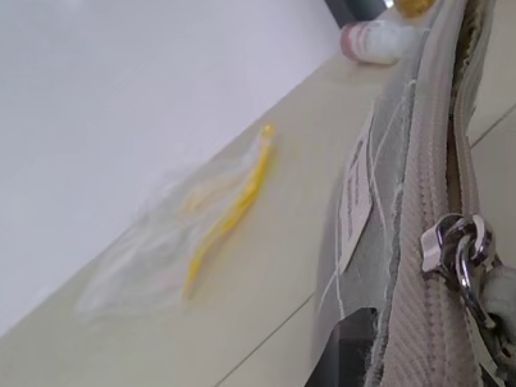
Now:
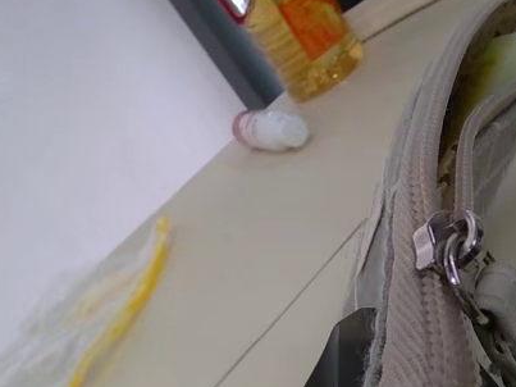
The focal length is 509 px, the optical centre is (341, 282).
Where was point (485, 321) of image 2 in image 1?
on the gripper
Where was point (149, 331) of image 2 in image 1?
[262, 224]
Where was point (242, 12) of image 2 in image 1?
out of view
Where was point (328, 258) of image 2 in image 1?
hidden
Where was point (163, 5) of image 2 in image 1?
out of view
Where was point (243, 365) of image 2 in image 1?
hidden
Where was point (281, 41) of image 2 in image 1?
out of view
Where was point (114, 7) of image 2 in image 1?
out of view
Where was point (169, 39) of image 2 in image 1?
out of view
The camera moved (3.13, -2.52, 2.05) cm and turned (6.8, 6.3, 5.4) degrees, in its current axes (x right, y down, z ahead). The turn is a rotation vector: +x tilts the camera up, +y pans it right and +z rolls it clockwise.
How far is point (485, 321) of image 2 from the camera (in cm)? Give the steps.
Same point in image 1: it moves with the camera, so can't triangulate
Depth ≈ 6.7 cm
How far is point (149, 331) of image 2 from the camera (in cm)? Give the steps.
Same point in image 1: (262, 224)
Lens distortion: small
Without the rotation = (262, 224) rotated by (-6.8, -6.3, -5.4) degrees = (202, 294)
Parallax in x = 202 - 149 = 53 px
Pixels from centre = 202 - 341 = -139 px
Depth = (focal length × move right - pixels from centre × move ahead) / parallax = (509 × 3.13 - (-139) × 2.05) / 53 = (1593.17 - (-284.95)) / 53 = 1878.12 / 53 = 35.4 cm
